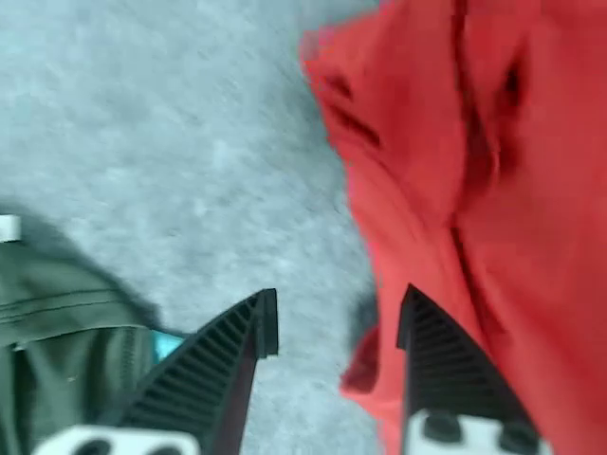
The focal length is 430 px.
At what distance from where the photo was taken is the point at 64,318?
0.201 meters

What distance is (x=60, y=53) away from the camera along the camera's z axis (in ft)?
0.666

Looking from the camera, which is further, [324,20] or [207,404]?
[324,20]

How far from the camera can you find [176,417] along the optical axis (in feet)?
0.270

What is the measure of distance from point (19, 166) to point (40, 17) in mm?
72

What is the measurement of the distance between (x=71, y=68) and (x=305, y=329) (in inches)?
6.56

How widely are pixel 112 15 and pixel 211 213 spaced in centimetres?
10.1

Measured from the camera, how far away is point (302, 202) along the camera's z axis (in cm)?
19.7

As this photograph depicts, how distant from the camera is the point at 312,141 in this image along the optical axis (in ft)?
0.634

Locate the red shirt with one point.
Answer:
(473, 190)

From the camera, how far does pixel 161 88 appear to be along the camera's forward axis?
0.653 feet

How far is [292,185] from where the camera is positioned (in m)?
0.197

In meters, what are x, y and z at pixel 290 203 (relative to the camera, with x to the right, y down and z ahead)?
(-0.005, -0.012, 0.198)

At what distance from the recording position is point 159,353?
0.211 meters

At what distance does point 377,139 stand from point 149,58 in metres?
0.112

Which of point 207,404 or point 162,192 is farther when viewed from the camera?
point 162,192

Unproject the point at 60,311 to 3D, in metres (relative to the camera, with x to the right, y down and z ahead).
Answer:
(-0.113, 0.039, 0.200)

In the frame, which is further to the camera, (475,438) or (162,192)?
(162,192)
